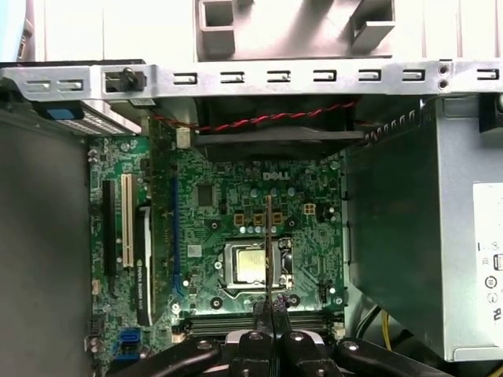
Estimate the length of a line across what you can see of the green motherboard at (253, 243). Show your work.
True size ≈ 24.2 cm
Edge pixels: (92, 249), (341, 241)
Size in pixels = √((341 − 92)² + (249 − 241)²) = 249 px
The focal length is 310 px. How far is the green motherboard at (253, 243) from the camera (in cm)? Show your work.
Distance = focal length × true size / size in pixels = 310 × 24.2 / 249 = 30.1 cm
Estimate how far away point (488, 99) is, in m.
0.16
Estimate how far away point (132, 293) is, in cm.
29.8
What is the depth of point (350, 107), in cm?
16.2
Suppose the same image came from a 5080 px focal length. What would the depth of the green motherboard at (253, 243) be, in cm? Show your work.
Distance = focal length × true size / size in pixels = 5080 × 24.2 / 249 = 493.7 cm
